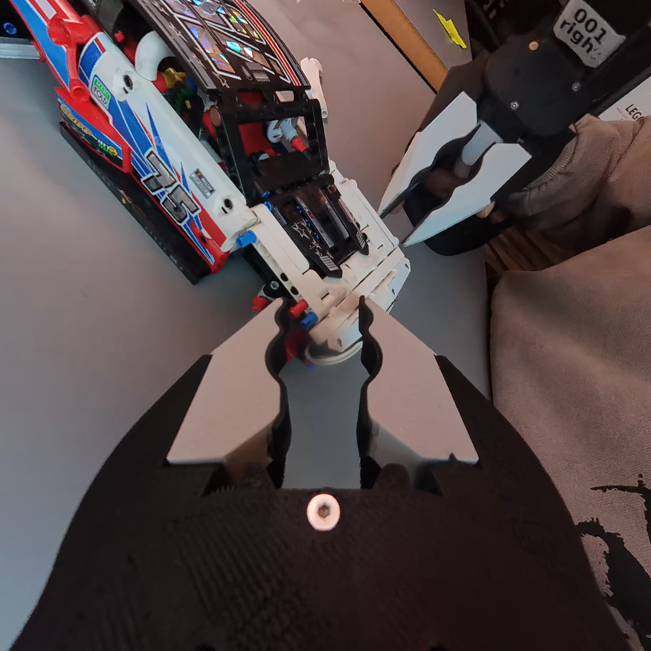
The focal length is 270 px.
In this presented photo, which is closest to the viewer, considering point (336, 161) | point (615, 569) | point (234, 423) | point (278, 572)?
point (278, 572)

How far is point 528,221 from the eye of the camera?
345mm

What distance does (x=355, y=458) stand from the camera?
6.74 inches

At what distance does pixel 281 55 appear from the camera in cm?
14.4

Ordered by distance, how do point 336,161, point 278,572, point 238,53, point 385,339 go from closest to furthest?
point 278,572, point 385,339, point 238,53, point 336,161

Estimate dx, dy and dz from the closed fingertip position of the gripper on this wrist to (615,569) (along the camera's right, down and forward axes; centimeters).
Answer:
(18.5, 17.0, 2.2)

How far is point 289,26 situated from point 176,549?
0.440 m

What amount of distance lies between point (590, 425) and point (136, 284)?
321 mm

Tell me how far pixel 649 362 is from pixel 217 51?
0.332 meters

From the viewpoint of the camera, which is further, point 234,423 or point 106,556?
point 234,423

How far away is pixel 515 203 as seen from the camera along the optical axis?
1.037 ft

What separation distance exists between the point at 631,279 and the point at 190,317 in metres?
0.349

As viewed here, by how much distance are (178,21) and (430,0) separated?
2.778ft

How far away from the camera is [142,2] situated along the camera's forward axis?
105 millimetres

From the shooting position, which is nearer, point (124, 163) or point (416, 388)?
point (416, 388)

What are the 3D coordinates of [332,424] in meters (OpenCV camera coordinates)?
(0.005, 0.062, 0.170)

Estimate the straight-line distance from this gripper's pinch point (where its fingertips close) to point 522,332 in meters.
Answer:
0.240

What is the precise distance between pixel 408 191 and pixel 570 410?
0.218 meters

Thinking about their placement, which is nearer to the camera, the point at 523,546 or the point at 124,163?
the point at 523,546

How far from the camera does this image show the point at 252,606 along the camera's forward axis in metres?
0.040

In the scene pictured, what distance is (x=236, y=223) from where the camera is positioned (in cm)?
12.8

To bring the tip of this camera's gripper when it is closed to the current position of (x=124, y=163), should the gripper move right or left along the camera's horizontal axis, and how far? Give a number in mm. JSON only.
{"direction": "left", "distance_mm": 101}

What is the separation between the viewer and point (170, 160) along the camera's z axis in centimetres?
12.7

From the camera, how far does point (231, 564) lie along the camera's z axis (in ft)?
0.144

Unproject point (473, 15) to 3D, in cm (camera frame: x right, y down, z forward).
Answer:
(58.0, -121.4, 107.0)

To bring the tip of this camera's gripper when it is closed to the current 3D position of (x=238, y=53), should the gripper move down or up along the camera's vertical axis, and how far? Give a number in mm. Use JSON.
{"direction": "up", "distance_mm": 110}

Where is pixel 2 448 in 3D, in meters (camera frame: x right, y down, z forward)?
(-0.113, 0.043, 0.095)
